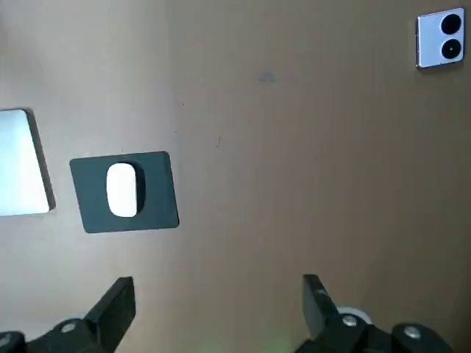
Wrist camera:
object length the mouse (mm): 110
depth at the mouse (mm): 564
